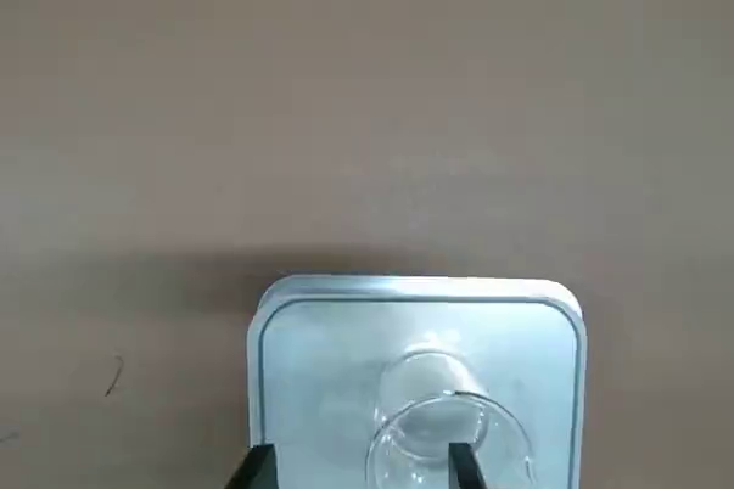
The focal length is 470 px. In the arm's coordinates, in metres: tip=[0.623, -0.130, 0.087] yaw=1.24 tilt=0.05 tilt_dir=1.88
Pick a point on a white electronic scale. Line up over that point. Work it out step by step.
White electronic scale: pixel (315, 353)
Going straight down, the gripper lands at: (367, 412)
Error right in the image ≈ -0.022 m
Error up in the image ≈ 0.026 m
Image right, in the arm's axes = (cos(yaw), sin(yaw)) = (cos(1.24), sin(1.24)) = (0.325, 0.946)
Image up, in the arm's axes = (-sin(yaw), cos(yaw)) = (-0.946, 0.325)
Move = error right * image right + error up * image up = -0.022 * (0.325, 0.946) + 0.026 * (-0.946, 0.325) = (-0.032, -0.012) m
New position = tip + move = (0.623, -0.130) + (-0.032, -0.012) = (0.591, -0.142) m
Length of the move = sqrt((-0.032)^2 + (-0.012)^2) = 0.034 m
Lined up before the move (within 0.02 m)? 0.034 >= 0.02, so no
